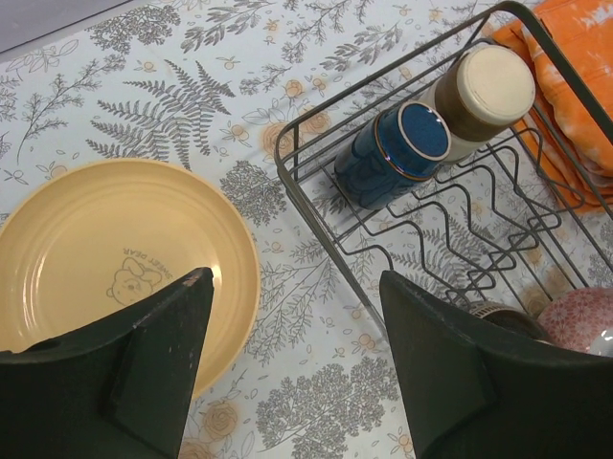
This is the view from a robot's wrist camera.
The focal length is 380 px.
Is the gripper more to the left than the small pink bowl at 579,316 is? yep
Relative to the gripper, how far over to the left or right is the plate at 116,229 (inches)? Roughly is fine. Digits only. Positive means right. -6
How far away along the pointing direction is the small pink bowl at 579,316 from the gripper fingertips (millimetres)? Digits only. 72
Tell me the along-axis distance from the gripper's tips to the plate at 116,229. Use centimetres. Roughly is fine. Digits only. 12
